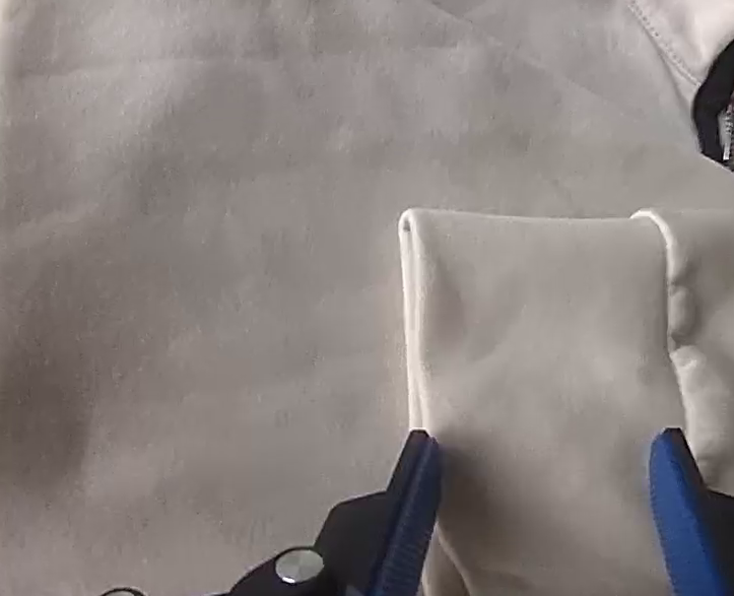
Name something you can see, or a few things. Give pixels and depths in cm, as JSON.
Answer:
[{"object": "cuff", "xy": [527, 327], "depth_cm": 13.8}, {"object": "jacket", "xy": [293, 185], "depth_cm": 14.1}]

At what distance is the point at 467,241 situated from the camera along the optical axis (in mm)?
140

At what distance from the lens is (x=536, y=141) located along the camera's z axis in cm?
16.9

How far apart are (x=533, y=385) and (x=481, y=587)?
46 mm

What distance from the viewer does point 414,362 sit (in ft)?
0.436

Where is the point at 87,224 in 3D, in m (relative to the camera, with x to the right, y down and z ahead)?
(-0.057, -0.014, 0.115)

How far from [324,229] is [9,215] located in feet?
0.233

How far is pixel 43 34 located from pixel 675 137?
19.7cm

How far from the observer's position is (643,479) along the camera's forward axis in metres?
0.132

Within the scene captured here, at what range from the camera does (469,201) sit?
15.7 centimetres

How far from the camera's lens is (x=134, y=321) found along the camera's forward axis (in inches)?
4.46

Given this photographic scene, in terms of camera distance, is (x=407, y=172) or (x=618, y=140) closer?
(x=407, y=172)

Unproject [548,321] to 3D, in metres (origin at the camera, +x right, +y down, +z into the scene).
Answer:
(0.042, 0.005, 0.140)

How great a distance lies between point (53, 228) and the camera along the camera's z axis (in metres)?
0.112

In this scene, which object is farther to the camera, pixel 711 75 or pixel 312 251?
pixel 711 75

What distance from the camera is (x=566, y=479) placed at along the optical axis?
129mm

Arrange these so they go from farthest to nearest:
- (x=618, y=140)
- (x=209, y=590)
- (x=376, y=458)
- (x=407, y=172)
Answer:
1. (x=618, y=140)
2. (x=407, y=172)
3. (x=376, y=458)
4. (x=209, y=590)

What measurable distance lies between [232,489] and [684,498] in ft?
0.274
